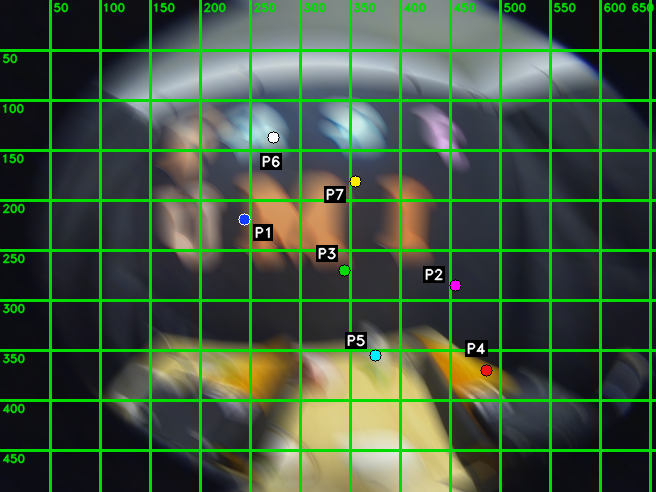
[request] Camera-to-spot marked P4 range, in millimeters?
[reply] Roughly 76 mm.
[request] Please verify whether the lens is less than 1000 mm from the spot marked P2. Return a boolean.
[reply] true
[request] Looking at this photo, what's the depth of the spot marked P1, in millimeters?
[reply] Looks like 788 mm.
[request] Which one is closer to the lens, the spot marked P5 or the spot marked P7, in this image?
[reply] The spot marked P5 is closer to the camera.
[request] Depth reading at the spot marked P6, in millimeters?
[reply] Close to 758 mm.
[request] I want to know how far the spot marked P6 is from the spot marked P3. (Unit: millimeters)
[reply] Straight line: 645 mm.
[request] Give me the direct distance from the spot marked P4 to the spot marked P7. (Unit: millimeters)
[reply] I'd say 775 mm.
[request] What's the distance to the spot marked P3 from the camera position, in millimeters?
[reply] Somewhere near 803 mm.
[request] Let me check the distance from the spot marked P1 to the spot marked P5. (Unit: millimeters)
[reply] Looks like 673 mm.
